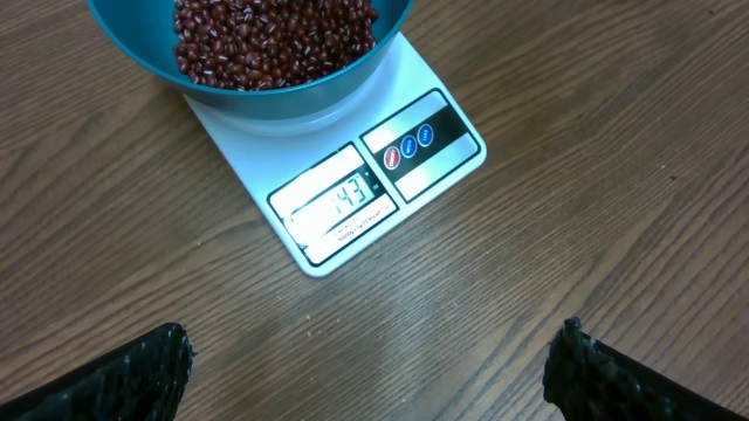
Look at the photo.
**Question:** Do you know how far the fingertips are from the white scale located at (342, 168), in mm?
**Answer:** 167 millimetres

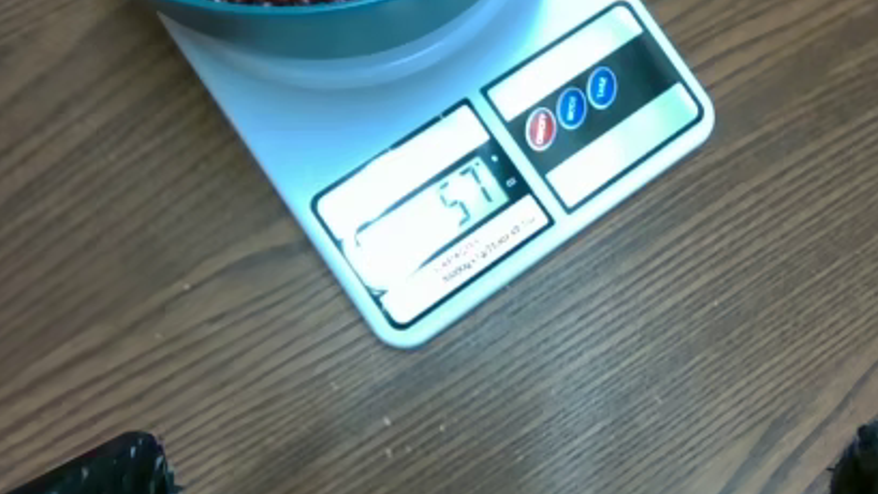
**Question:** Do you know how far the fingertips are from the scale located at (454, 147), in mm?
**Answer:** 168 millimetres

